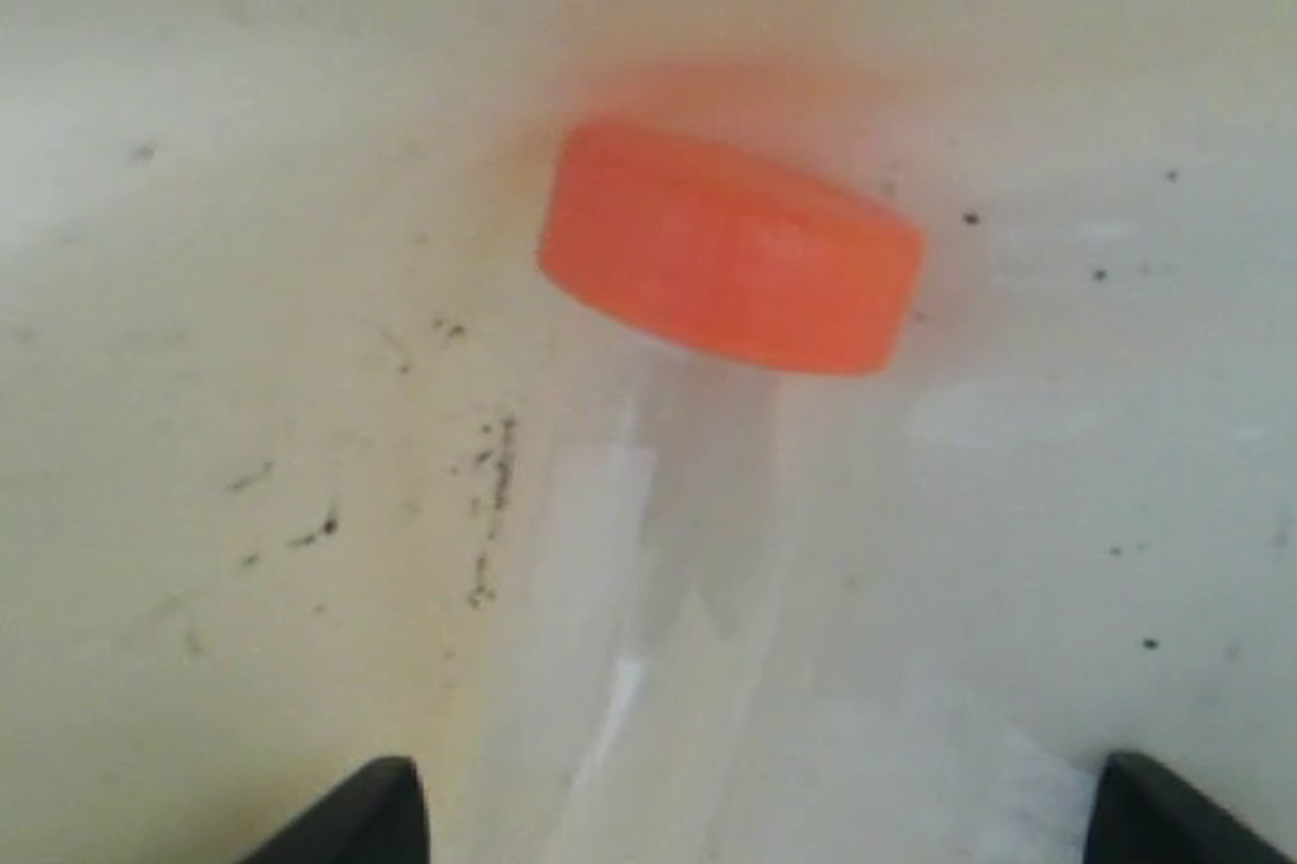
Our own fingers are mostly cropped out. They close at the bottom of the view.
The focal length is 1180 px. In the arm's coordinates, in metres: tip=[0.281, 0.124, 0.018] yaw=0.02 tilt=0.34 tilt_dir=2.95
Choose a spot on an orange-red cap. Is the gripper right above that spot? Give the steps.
Orange-red cap: pixel (730, 246)
Spot straight below the gripper: (800, 779)
Offset right in the image ≈ -0.001 m
Offset up in the image ≈ 0.059 m
Image right, in the arm's axes = (cos(yaw), sin(yaw)) = (cos(0.02), sin(0.02)) = (1.000, 0.020)
Image up, in the arm's axes = (-sin(yaw), cos(yaw)) = (-0.020, 1.000)
Move = offset right · image right + offset up · image up = -0.001 · (1.000, 0.020) + 0.059 · (-0.020, 1.000) = (-0.002, 0.059) m
Goal = tip + move = (0.281, 0.124) + (-0.002, 0.059) = (0.279, 0.183) m
Distance to move = √((-0.002)² + 0.059²) = 0.059 m
Lined up (within 0.02 m)? 0.059 ≥ 0.02, so no
